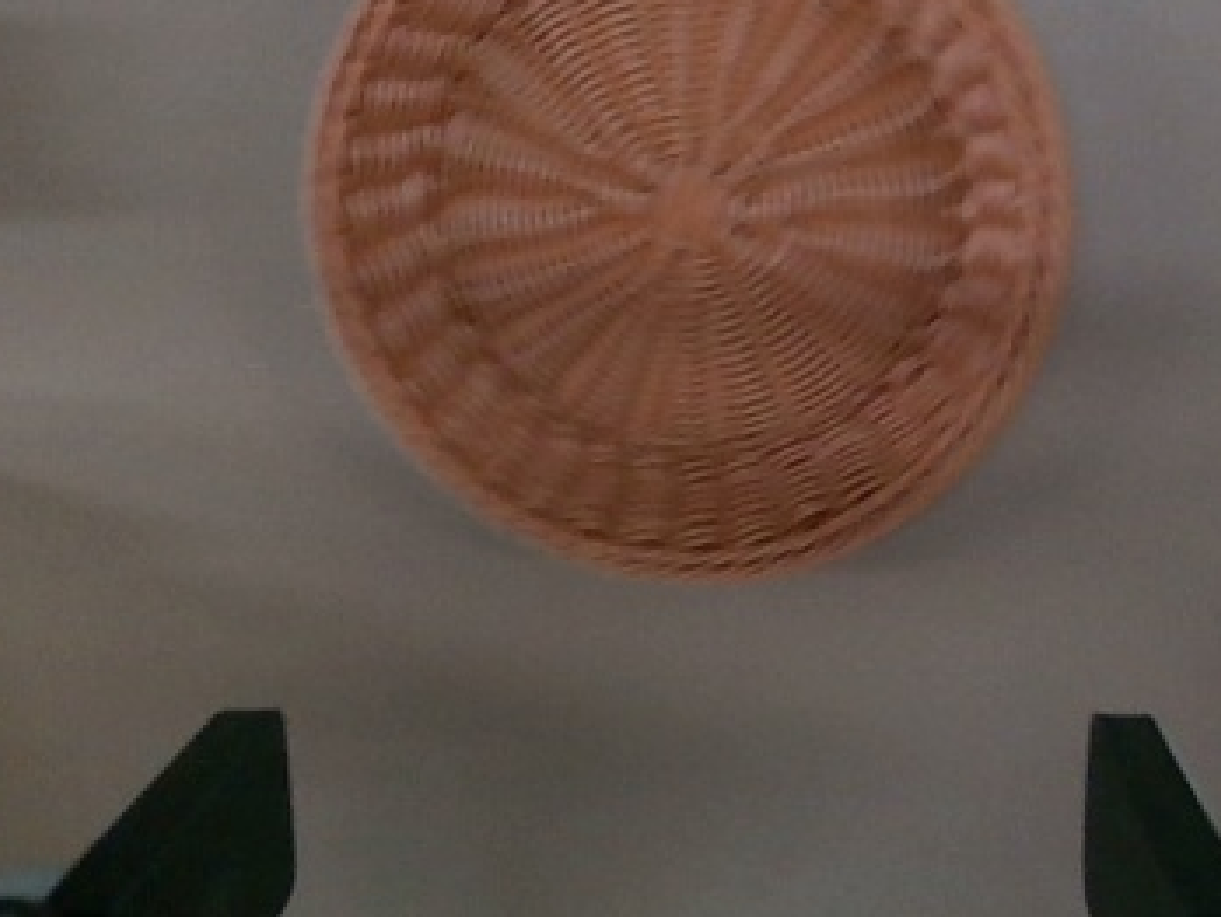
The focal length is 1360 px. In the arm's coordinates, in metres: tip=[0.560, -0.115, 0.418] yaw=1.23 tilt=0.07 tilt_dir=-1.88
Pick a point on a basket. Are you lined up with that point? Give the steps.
Basket: pixel (687, 194)
Spot straight below the gripper: (831, 260)
Error right in the picture ≈ -0.059 m
Error up in the picture ≈ 0.028 m
Picture right, in the arm's axes = (cos(yaw), sin(yaw)) = (cos(1.23), sin(1.23)) = (0.334, 0.942)
Picture up, in the arm's axes = (-sin(yaw), cos(yaw)) = (-0.942, 0.334)
Move = error right × picture right + error up × picture up = -0.059 × (0.334, 0.942) + 0.028 × (-0.942, 0.334) = (-0.046, -0.046) m
Target = tip + move = (0.560, -0.115) + (-0.046, -0.046) = (0.514, -0.161) m
Distance to move = √((-0.046)² + (-0.046)²) = 0.065 m
Lined up (within 0.02 m)? 0.065 ≥ 0.02, so no
